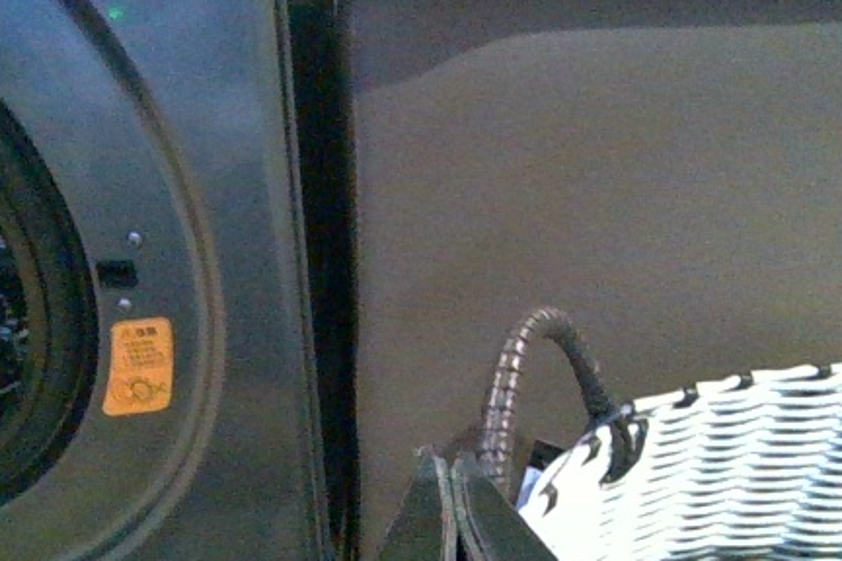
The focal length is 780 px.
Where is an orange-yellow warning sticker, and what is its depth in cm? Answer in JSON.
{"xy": [139, 384], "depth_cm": 41.6}
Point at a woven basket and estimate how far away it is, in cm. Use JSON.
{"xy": [780, 536], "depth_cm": 43.0}
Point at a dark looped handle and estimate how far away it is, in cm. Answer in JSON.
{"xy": [546, 322], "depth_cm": 27.4}
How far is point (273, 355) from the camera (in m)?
0.403
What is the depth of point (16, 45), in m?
0.318
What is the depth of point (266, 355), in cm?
40.3
